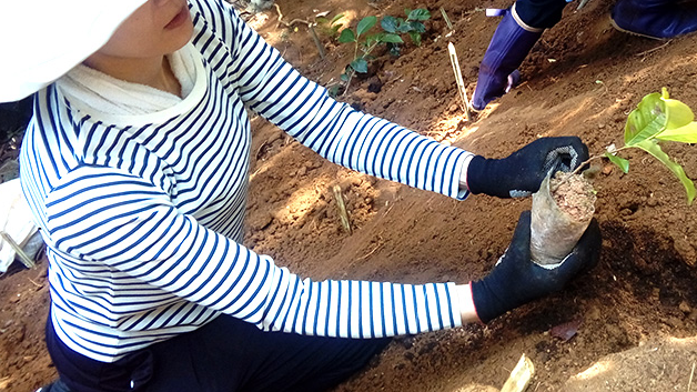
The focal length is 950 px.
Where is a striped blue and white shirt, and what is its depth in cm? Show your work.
Position in the image: (194, 204)
Endpoints: (31, 208), (464, 194)
Size in the image = sqrt((464 - 31)^2 + (208 - 194)^2) = 433 px
Real size: about 58.6 cm
Distance = focal length * real size / size in the image = 950 * 58.6 / 433 = 128.6 cm
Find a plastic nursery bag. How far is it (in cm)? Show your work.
Position in the image: (559, 217)
Endpoints: (542, 265), (575, 174)
Size in the image = sqrt((575 - 542)^2 + (265 - 174)^2) = 97 px
Real size: about 12.3 cm
Distance = focal length * real size / size in the image = 950 * 12.3 / 97 = 120.5 cm
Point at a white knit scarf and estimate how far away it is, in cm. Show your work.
Position in the image: (124, 91)
Endpoints: (61, 92), (195, 79)
Size in the image = sqrt((195 - 61)^2 + (92 - 79)^2) = 135 px
Real size: about 16.7 cm
Distance = focal length * real size / size in the image = 950 * 16.7 / 135 = 117.5 cm
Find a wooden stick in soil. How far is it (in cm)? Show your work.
Position in the image: (460, 81)
Endpoints: (450, 41), (470, 121)
Size in the image = sqrt((470 - 450)^2 + (121 - 41)^2) = 82 px
Real size: about 17.1 cm
Distance = focal length * real size / size in the image = 950 * 17.1 / 82 = 198.1 cm
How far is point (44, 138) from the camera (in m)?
1.159
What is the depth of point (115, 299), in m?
1.279
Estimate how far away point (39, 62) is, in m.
0.999
